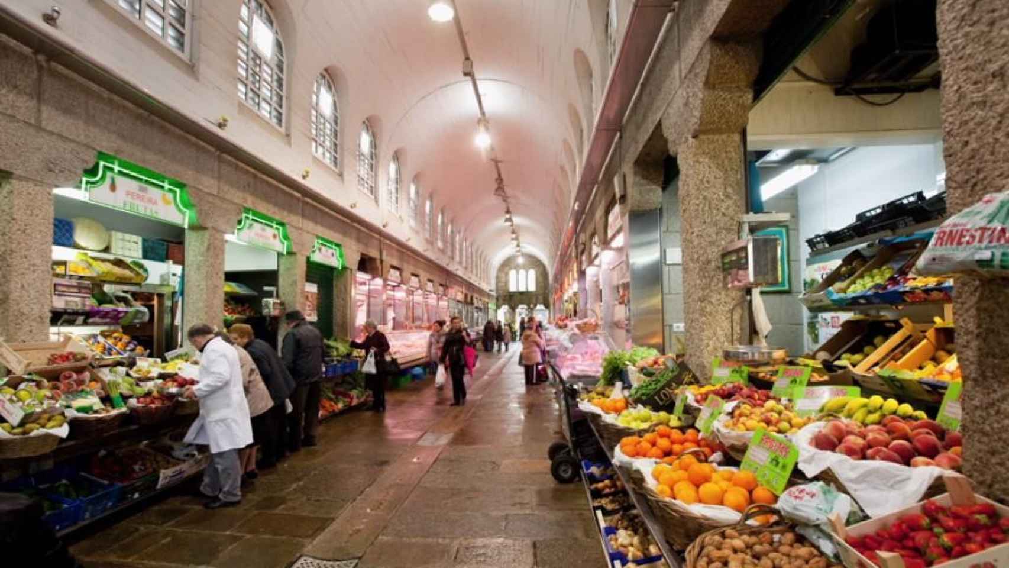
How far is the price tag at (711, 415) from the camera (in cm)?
281.2
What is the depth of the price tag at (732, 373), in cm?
365.8
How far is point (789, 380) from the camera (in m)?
2.949
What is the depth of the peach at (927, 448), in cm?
183.1
